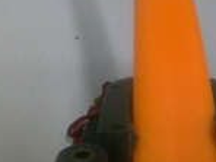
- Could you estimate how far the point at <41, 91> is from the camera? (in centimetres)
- Close to 16.8 centimetres.
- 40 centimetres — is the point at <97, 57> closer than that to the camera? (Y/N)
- Y
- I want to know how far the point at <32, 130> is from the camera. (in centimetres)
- 15.5 centimetres from the camera.
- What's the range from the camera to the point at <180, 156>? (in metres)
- Roughly 0.072 metres from the viewpoint.
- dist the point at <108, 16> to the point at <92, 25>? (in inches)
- approx 0.5 inches
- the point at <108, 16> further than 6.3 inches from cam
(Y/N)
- Y
